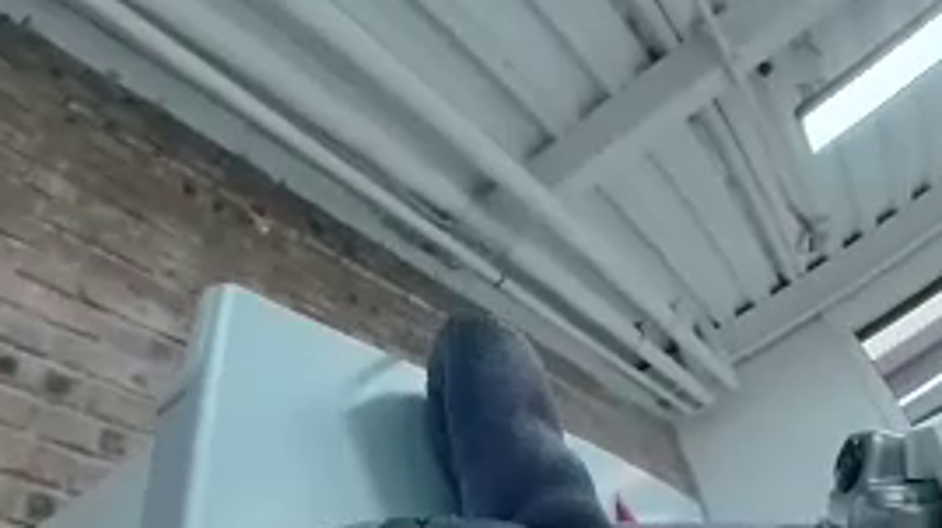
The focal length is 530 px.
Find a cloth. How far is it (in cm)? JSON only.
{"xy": [506, 442], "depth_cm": 16.7}
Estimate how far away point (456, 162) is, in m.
1.743
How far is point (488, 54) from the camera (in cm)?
154.5
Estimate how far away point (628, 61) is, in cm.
161.7
